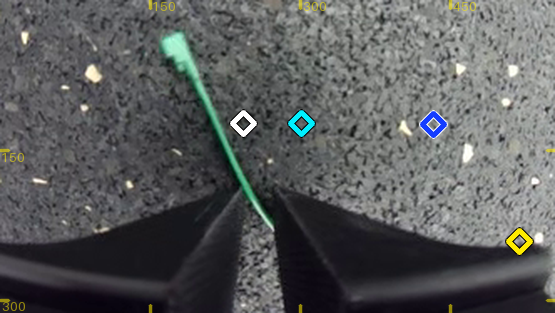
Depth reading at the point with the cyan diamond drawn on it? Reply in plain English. The distance from the camera to the point with the cyan diamond drawn on it comes out to 11.2 cm.
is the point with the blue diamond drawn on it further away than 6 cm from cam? yes
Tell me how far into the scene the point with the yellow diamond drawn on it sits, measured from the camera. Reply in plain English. Measured from the camera, the point with the yellow diamond drawn on it is 12.9 cm away.
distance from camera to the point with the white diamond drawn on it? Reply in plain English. The distance from the camera to the point with the white diamond drawn on it comes out to 11.1 cm.
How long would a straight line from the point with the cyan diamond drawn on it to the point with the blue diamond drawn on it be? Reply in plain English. Straight-line distance, the point with the cyan diamond drawn on it to the point with the blue diamond drawn on it: 4.3 cm.
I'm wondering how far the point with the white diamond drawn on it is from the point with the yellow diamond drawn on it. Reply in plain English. Going straight from the point with the yellow diamond drawn on it to the point with the white diamond drawn on it covers 11.8 cm.
